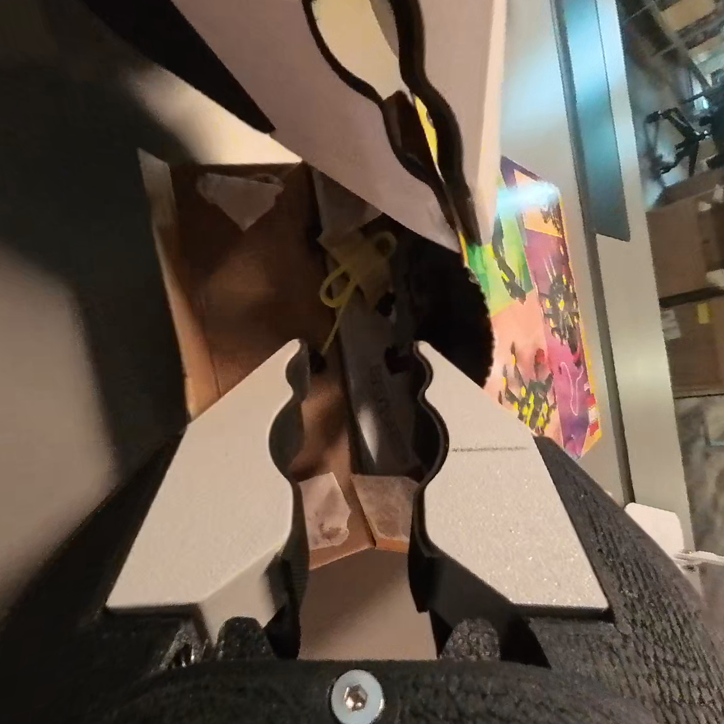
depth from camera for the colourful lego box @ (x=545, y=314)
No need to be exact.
175 mm

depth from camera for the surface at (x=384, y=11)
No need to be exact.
129 mm

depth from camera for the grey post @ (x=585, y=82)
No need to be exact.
430 mm

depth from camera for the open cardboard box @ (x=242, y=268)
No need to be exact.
156 mm

